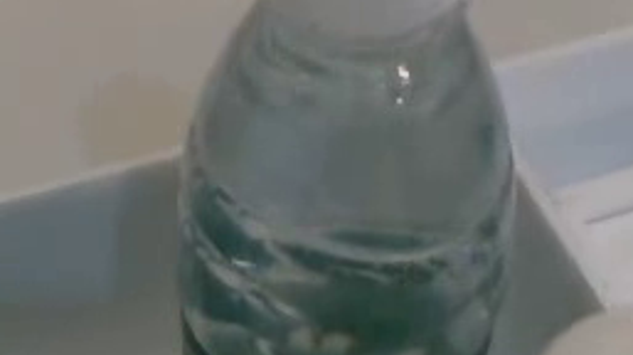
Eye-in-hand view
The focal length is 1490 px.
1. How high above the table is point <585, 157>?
4.3 centimeters.
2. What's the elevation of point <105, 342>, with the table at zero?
2.2 centimeters.
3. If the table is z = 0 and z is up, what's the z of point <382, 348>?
10.9 centimeters.
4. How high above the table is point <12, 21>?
0.0 centimeters.
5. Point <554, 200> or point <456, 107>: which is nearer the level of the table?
Point <554, 200>.
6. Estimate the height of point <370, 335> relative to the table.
11.2 centimeters.
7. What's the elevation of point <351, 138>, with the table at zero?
14.8 centimeters.
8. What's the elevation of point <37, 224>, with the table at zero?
6.7 centimeters.
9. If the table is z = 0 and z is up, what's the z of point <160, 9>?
0.0 centimeters.
